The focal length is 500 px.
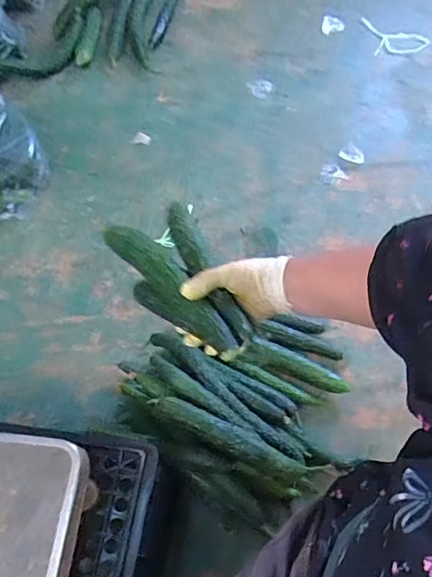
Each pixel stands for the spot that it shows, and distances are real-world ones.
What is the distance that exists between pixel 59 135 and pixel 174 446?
0.859 meters

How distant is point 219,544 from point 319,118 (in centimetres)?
97.7

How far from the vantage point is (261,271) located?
1.892ft

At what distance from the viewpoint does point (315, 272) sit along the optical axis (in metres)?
0.506

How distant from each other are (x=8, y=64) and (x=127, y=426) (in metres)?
0.960

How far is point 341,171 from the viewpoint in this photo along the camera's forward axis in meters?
1.155

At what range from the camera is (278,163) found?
118.0 centimetres

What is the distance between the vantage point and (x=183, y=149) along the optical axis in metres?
1.233

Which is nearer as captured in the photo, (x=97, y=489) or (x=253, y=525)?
(x=97, y=489)

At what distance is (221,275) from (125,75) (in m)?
0.951

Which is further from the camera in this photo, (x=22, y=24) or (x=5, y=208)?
(x=22, y=24)

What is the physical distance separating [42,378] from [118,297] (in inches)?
8.37

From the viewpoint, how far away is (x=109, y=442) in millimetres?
634

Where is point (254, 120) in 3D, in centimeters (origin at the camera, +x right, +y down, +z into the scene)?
(9.7, -38.9, 126.9)

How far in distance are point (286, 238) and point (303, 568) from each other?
0.783 m

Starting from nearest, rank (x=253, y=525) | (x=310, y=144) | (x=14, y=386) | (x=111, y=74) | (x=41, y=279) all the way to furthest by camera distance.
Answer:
(x=253, y=525) < (x=14, y=386) < (x=41, y=279) < (x=310, y=144) < (x=111, y=74)

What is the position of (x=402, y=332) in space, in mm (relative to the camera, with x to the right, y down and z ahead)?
(136, 33, 354)

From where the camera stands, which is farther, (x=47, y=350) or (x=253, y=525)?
(x=47, y=350)

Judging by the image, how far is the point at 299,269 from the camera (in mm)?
539

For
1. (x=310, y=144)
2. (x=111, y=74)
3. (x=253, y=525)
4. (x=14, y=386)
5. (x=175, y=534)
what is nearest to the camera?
(x=253, y=525)

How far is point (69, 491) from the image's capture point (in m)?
0.514

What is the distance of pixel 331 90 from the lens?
129.8 cm

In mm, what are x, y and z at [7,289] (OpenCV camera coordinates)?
(-420, 12, 1050)
